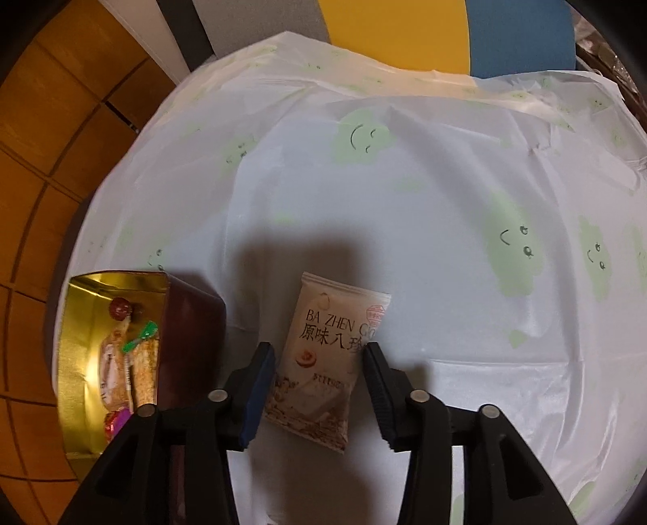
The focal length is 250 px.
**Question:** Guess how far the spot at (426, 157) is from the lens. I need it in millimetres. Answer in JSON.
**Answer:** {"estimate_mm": 153}

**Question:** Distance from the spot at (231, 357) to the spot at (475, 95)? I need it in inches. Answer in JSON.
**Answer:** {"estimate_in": 15}

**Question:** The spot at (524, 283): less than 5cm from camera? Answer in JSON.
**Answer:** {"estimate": false}

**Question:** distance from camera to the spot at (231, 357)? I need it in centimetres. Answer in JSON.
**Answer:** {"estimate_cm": 16}

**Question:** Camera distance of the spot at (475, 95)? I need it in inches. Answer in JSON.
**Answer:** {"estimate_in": 8}

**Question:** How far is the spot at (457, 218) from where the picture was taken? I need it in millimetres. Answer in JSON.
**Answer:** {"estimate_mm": 138}

